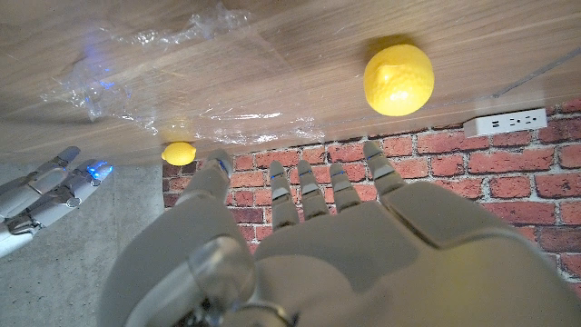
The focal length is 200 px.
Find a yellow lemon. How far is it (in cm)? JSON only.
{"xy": [178, 154], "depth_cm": 51.4}
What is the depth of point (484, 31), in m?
0.186
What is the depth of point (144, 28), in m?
0.147
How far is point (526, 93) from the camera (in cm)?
38.4
